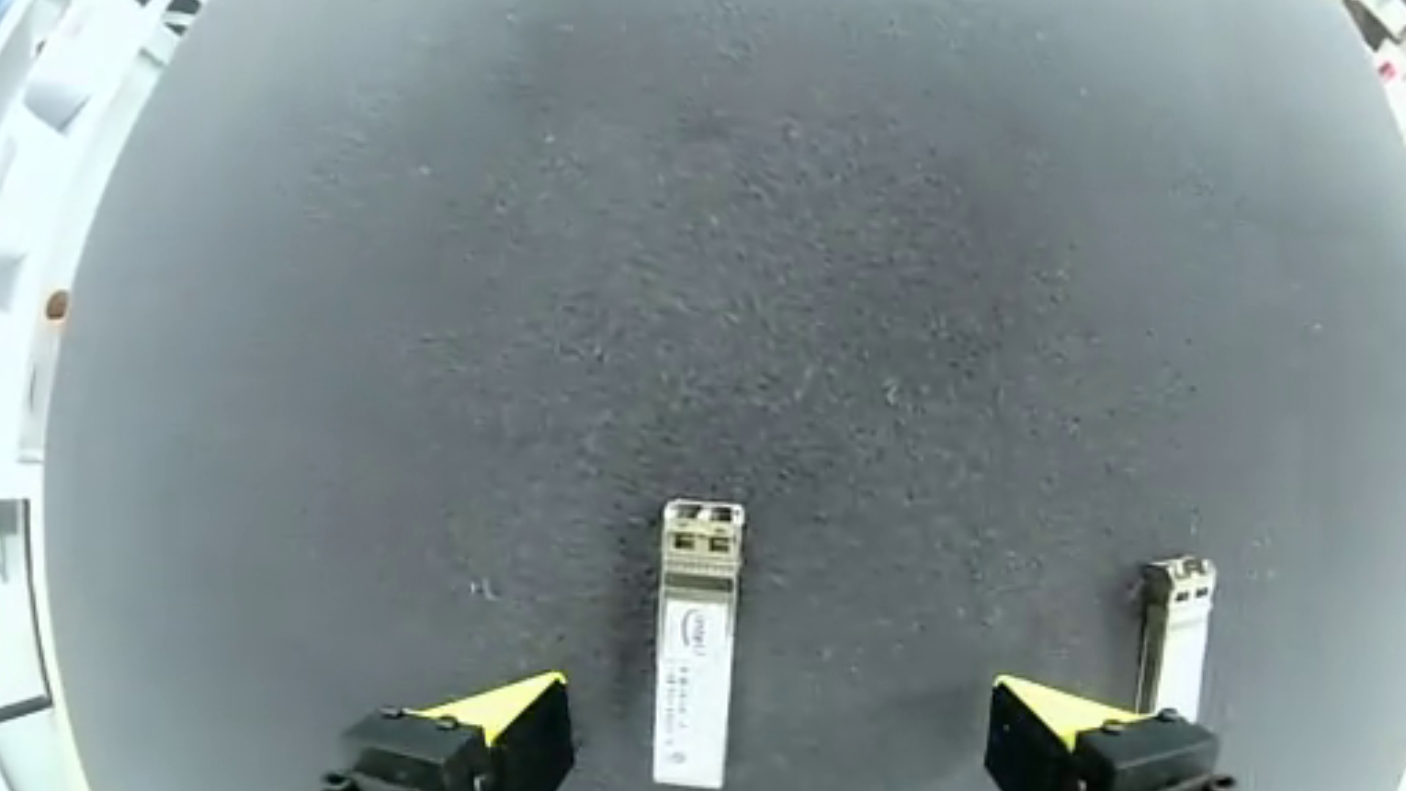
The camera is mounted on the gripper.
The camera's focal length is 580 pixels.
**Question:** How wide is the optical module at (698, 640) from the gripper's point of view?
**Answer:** around 0.014 meters

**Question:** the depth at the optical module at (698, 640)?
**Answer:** around 0.099 meters

